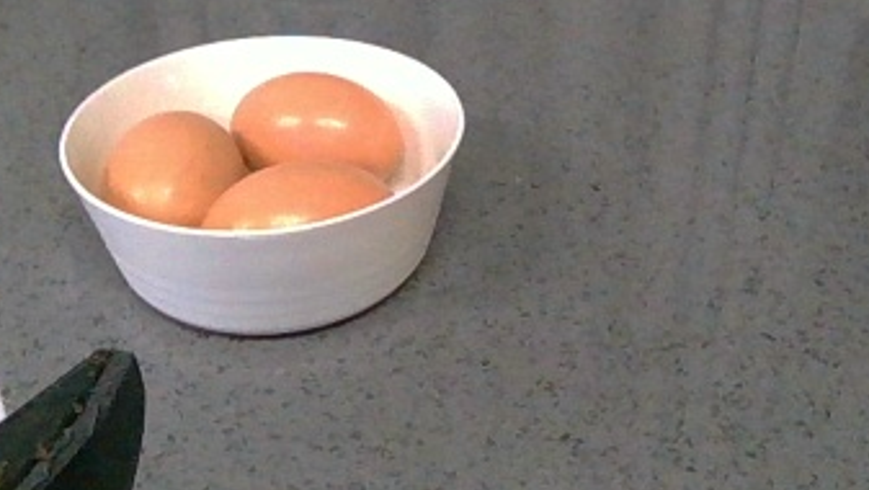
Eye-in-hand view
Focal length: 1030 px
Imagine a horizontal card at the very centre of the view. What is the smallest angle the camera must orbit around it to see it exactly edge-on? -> 36°.
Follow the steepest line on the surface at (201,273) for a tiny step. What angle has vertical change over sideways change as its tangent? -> 74°.
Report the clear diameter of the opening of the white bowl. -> 4 inches.
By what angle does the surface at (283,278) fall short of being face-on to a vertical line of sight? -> 75°.
